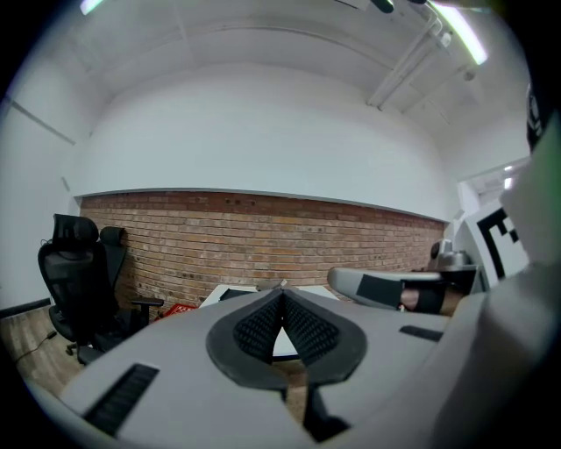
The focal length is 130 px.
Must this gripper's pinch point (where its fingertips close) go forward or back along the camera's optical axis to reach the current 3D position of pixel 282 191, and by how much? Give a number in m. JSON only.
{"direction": "forward", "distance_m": 0.767}

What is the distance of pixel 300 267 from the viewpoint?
992 mm

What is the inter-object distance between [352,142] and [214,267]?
157.2 cm

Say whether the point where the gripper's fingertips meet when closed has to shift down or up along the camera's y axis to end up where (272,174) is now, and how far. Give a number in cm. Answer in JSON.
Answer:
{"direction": "up", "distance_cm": 40.2}

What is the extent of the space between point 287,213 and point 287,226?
10.2cm

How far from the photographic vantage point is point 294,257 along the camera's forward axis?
99.4 cm

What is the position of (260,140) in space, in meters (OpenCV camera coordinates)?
(-0.152, -0.626, 0.882)

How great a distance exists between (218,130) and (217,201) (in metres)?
0.568

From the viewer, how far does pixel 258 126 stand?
2.916ft

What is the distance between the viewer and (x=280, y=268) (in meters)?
0.970

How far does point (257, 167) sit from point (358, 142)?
0.961 meters

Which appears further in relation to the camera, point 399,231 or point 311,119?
point 399,231

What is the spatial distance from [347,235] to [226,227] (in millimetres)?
995

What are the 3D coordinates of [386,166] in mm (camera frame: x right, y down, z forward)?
(1032, -576, 1038)

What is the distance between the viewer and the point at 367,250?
109.6 cm

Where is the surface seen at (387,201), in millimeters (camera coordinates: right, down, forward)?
(960, -212, 1004)

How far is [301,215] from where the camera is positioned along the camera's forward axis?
1030mm

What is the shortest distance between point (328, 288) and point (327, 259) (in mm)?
250

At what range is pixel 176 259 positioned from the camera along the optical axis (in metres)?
0.866

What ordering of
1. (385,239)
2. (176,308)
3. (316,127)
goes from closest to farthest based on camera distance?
(176,308) < (316,127) < (385,239)

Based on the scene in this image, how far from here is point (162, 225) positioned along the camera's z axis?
2.860 ft

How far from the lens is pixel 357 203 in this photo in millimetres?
971

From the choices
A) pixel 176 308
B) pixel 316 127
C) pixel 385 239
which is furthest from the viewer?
pixel 385 239

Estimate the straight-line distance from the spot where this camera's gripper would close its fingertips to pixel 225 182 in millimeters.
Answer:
881

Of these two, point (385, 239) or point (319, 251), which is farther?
point (385, 239)

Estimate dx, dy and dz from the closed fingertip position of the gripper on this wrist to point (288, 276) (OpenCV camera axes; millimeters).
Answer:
(50, 348, 864)

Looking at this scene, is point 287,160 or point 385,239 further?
point 385,239
